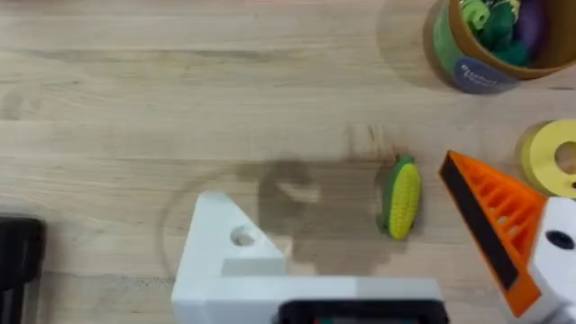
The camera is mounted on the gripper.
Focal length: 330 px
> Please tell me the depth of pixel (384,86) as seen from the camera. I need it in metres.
0.408 m.
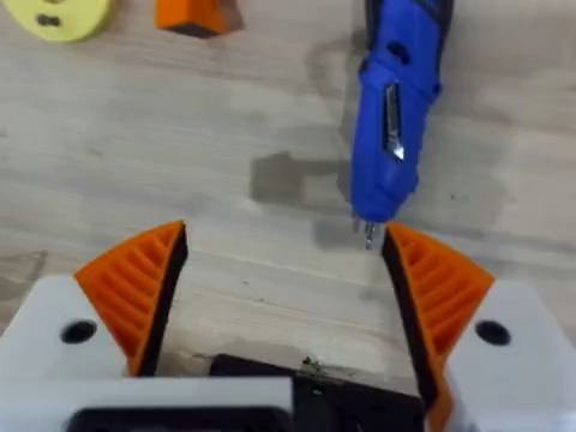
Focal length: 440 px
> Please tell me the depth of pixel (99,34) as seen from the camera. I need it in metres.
0.330 m.
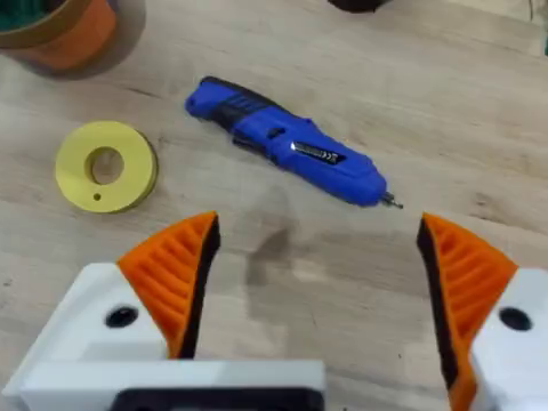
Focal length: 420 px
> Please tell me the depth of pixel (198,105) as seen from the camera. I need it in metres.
0.395 m.
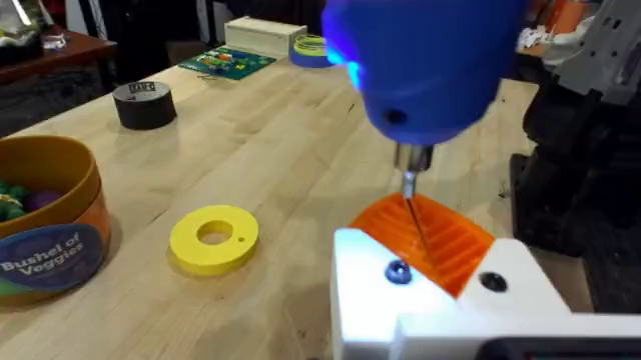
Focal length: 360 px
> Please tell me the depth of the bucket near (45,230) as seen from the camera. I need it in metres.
0.276 m.
